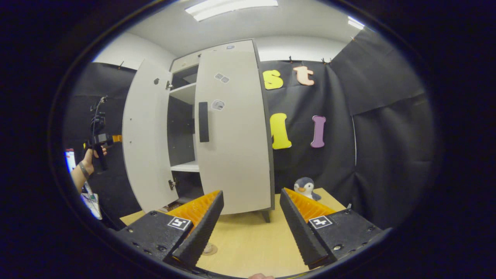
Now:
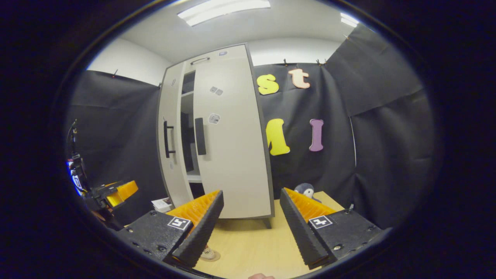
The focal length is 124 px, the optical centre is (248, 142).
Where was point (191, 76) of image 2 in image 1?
[197, 67]
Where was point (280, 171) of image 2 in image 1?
[281, 165]
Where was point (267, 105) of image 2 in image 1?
[271, 99]
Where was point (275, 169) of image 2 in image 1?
[277, 163]
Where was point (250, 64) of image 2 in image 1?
[257, 59]
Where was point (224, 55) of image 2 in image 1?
[232, 49]
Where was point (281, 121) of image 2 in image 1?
[284, 115]
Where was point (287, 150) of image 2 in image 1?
[289, 145]
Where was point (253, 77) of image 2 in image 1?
[259, 70]
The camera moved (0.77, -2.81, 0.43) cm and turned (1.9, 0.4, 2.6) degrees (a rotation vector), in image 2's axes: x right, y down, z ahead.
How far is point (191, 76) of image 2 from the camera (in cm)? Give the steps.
Same point in image 1: (197, 67)
Lens distortion: too large to triangulate
Depth ≈ 53.4 cm
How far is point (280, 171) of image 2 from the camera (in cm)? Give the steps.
Same point in image 1: (281, 165)
Lens distortion: too large to triangulate
Depth ≈ 94.8 cm
